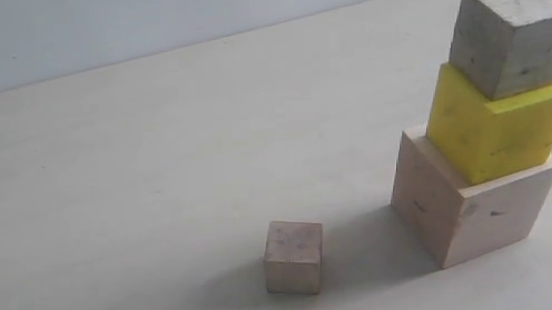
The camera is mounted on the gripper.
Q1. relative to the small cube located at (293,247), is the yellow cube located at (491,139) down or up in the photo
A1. Up

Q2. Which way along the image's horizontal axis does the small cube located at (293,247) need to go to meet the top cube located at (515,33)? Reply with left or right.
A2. Right

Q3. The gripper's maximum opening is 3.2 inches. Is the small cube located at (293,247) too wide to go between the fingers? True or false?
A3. False

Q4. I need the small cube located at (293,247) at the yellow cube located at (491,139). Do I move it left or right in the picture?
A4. Right

